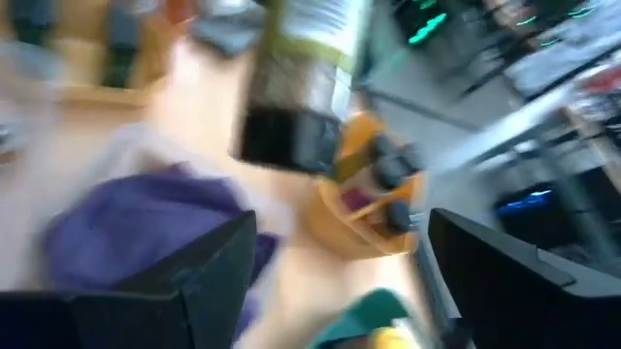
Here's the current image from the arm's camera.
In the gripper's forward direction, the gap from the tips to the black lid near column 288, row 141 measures 1.8 centimetres.
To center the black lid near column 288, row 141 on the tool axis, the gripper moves 1.8 centimetres to the left and 2.6 centimetres up.
